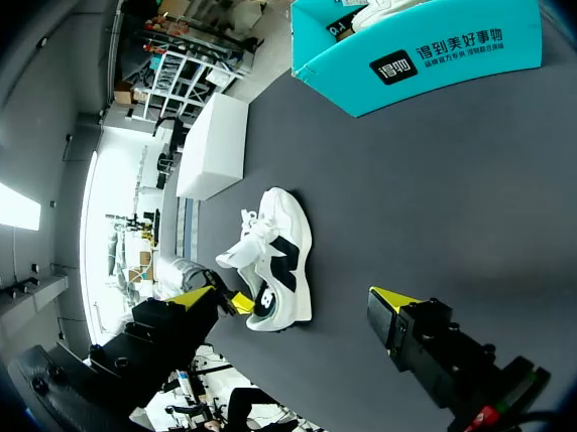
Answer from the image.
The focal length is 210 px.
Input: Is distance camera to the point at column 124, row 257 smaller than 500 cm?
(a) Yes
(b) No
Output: (a) Yes
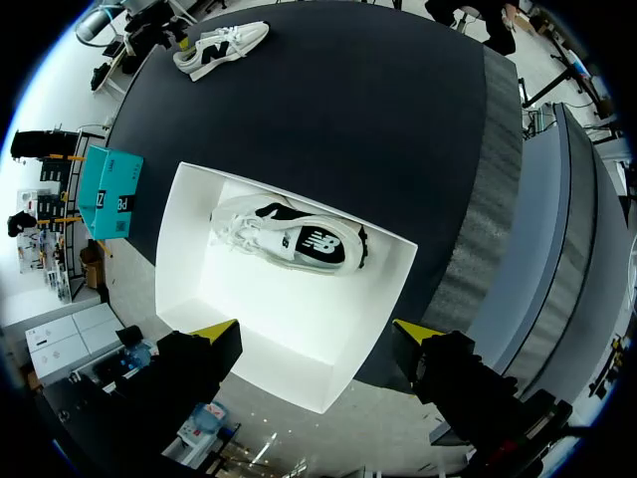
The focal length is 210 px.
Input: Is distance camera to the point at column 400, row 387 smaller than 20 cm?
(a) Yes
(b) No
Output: (b) No
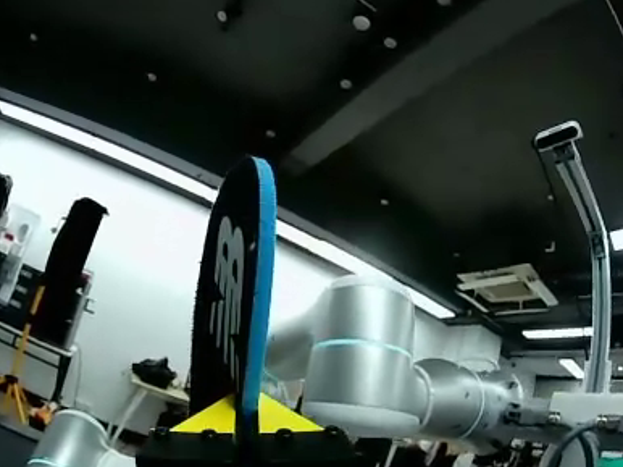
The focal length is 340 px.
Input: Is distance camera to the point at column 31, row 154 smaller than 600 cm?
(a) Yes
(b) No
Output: (a) Yes
